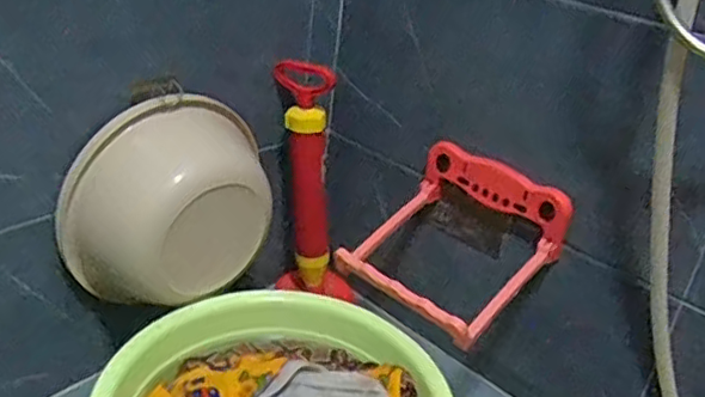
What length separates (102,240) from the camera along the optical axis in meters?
0.872

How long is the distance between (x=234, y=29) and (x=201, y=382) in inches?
19.35

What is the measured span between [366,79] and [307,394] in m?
0.506

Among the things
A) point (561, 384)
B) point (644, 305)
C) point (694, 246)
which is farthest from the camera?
point (561, 384)

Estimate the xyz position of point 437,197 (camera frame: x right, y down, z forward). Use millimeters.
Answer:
(127, -1, 1035)

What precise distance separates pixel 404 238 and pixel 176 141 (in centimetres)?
39.3

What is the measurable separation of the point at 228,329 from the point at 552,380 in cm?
48.8

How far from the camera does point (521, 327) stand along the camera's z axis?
3.379 ft

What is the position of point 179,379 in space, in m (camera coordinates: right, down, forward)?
(-0.218, 0.228, 0.876)

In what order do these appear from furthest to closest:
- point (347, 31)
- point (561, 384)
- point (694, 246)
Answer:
point (347, 31) → point (561, 384) → point (694, 246)

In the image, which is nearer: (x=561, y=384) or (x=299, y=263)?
(x=561, y=384)

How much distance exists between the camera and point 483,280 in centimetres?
103.4

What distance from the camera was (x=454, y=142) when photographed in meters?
1.027

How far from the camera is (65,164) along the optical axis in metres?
0.848

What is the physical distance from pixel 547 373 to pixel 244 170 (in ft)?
1.761

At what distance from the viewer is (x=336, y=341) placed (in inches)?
35.88

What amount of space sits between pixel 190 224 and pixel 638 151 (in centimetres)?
55.9

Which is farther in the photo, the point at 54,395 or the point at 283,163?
the point at 283,163

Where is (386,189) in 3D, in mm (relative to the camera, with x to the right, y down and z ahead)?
(58, -15, 1176)

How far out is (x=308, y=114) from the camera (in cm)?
103.6

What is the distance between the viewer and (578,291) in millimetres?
942

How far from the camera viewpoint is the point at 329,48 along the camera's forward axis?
43.45 inches

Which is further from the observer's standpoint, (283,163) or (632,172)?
(283,163)
